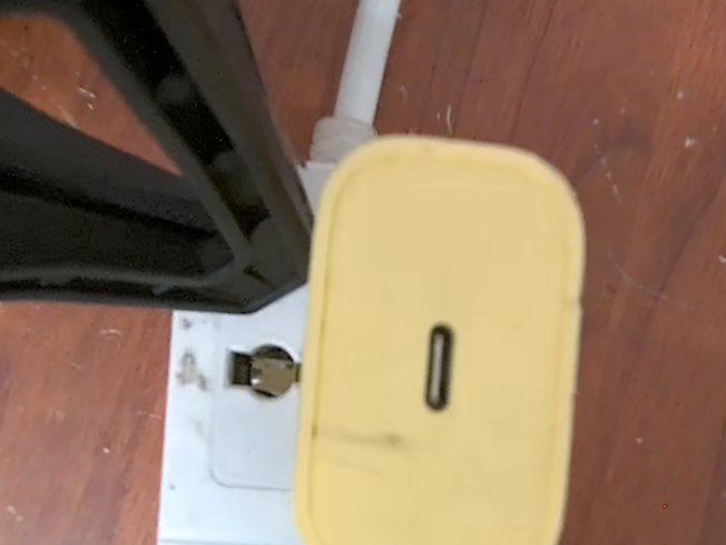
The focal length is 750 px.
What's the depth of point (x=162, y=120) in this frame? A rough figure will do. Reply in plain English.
Looking through the camera, point (x=162, y=120) is about 8 centimeters away.
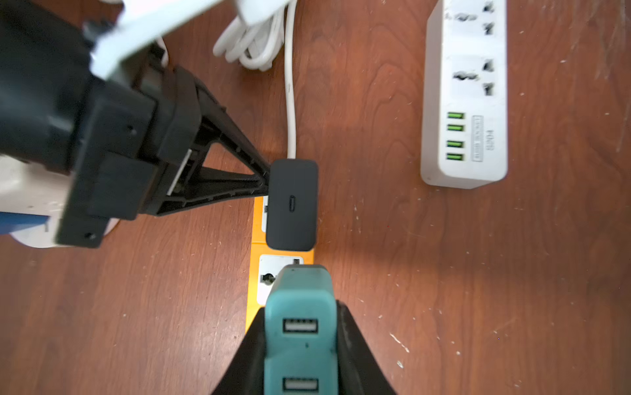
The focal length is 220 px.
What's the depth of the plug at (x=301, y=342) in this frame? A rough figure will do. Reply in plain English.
Looking through the camera, the plug at (x=301, y=342) is about 8 centimeters away.
